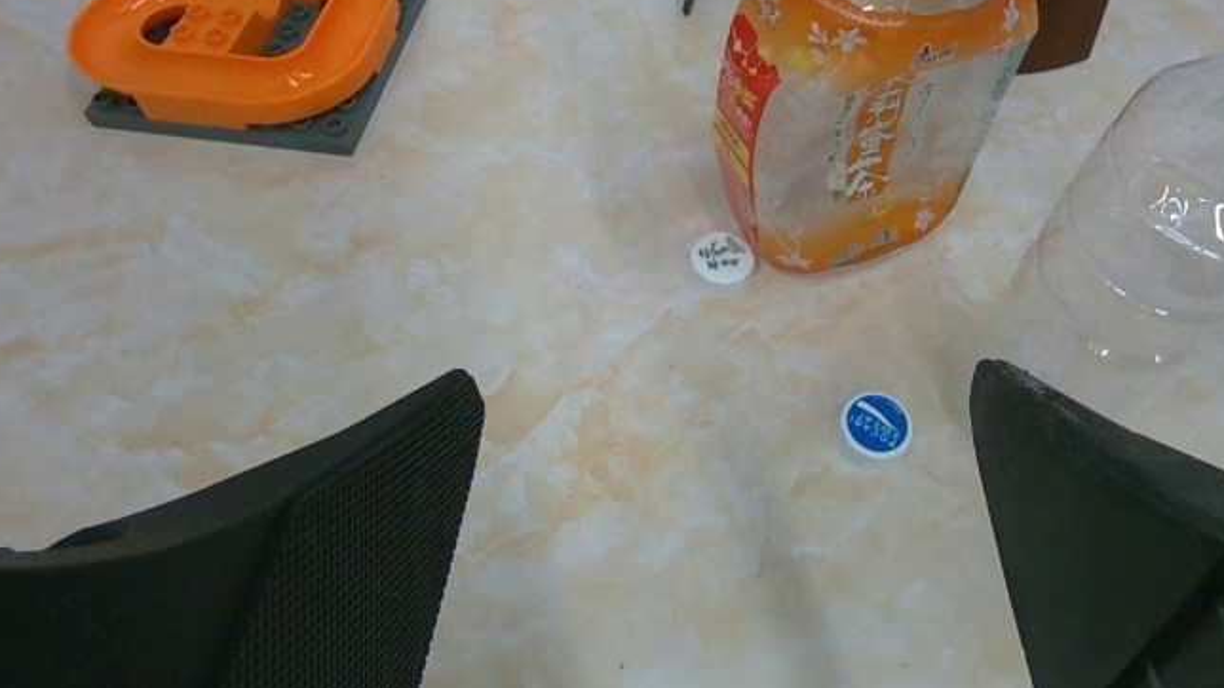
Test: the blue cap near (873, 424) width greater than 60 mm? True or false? False
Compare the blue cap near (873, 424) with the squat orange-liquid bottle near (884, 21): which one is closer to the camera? The squat orange-liquid bottle
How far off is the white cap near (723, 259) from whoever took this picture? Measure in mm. 370 mm
